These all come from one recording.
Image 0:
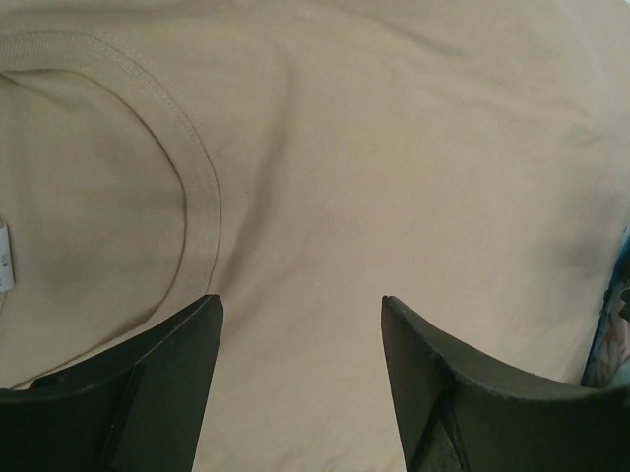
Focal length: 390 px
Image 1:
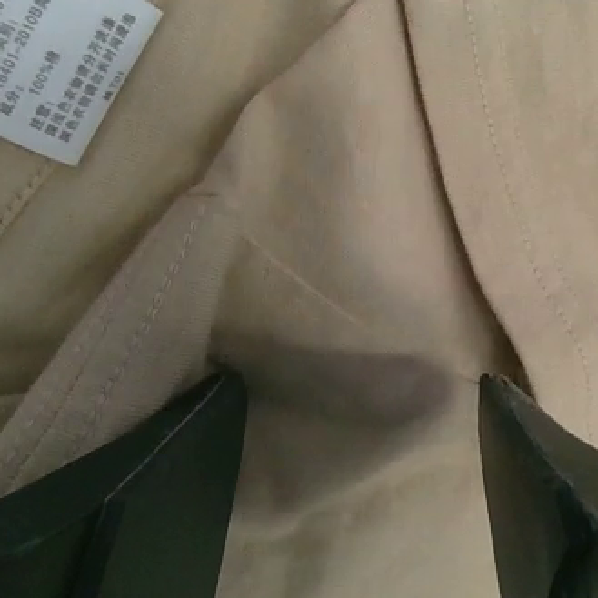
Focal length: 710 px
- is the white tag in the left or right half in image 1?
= left
